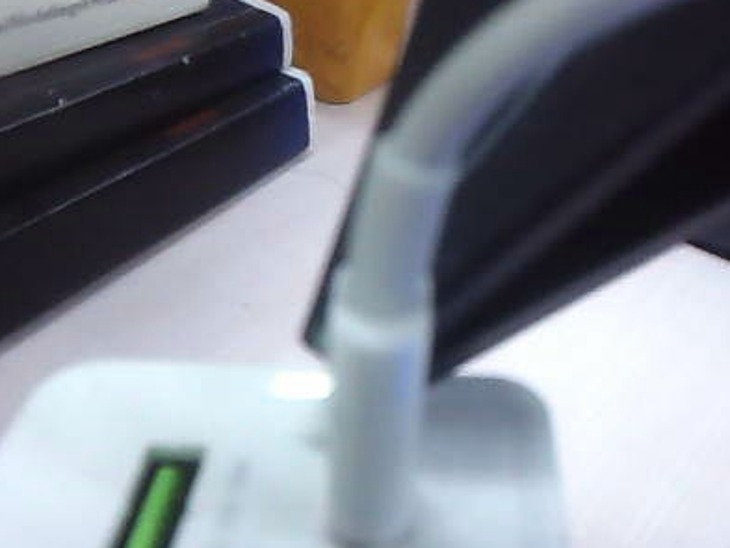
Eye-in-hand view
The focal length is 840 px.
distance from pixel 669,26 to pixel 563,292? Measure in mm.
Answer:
Around 22 millimeters.
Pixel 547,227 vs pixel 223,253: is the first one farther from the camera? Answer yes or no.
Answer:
No.
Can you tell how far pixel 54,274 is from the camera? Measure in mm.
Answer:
Around 222 millimeters.
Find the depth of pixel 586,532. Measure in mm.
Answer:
Around 196 millimeters.
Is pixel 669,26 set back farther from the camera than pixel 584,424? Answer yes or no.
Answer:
No.
